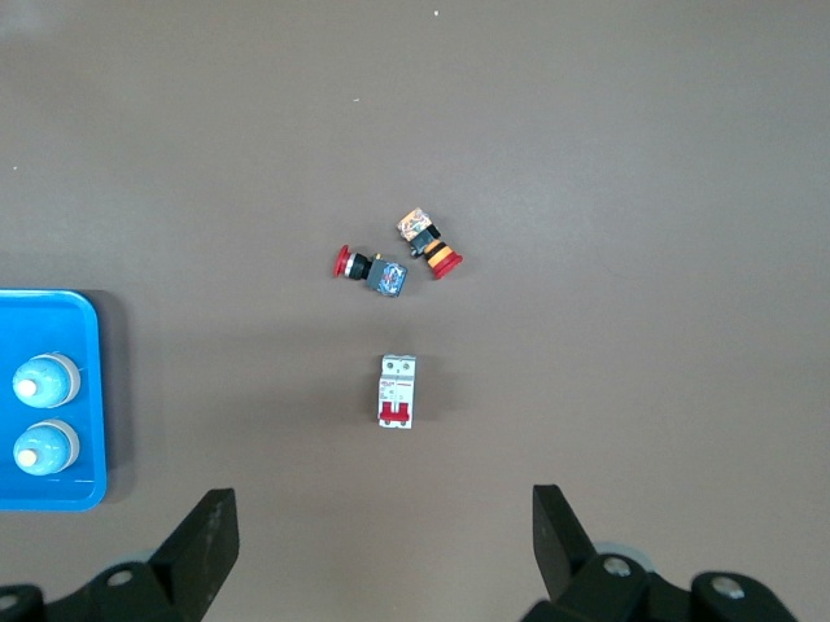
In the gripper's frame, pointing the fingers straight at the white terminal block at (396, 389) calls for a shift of 0.9 cm left and 6.3 cm down.
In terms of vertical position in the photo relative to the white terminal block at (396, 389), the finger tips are further down.
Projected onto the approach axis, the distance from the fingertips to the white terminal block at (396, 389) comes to 36.0 cm.
